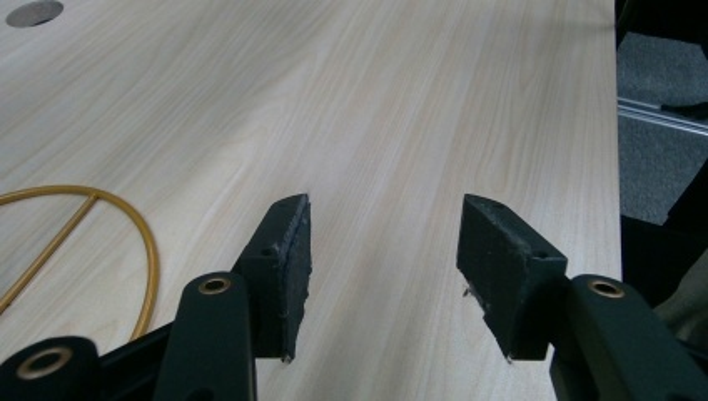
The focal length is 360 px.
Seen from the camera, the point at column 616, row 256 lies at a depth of 20 cm.
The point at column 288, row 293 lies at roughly 8 cm from the camera.
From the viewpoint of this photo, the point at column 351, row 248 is 20 cm away.
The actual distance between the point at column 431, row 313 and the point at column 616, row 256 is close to 11 cm.
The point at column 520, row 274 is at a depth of 7 cm.
